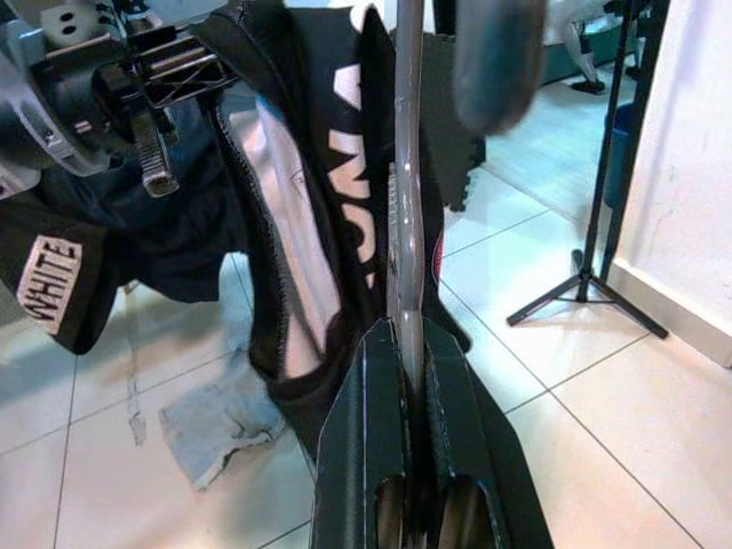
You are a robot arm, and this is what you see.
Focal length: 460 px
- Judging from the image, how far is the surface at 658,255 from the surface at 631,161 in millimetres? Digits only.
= 223
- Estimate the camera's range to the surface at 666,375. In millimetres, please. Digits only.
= 932
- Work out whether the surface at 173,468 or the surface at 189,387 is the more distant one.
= surface at 189,387
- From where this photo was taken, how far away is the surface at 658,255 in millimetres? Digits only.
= 1048
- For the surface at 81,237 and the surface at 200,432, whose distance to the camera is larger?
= surface at 200,432
